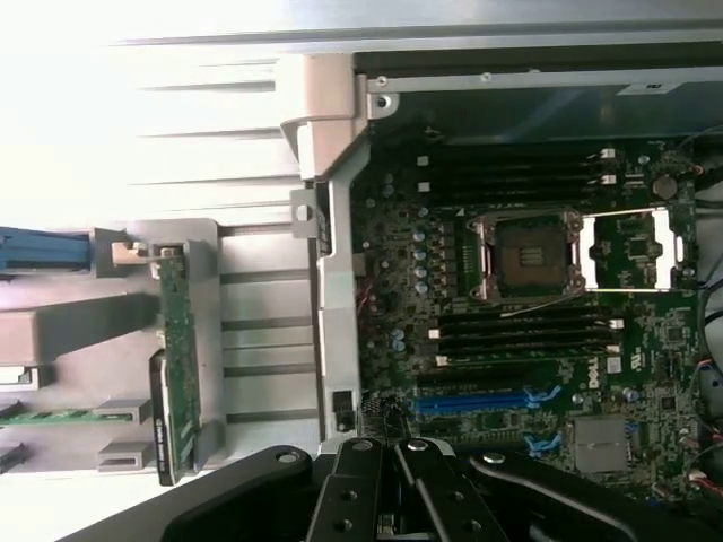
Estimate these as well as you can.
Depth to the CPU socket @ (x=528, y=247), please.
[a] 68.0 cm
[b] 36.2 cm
b
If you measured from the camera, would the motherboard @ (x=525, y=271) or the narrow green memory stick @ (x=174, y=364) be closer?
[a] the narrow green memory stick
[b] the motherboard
a
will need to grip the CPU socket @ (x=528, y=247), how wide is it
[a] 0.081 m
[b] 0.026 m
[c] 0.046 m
a
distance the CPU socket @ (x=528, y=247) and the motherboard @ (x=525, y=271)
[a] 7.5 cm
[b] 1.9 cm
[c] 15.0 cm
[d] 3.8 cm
b
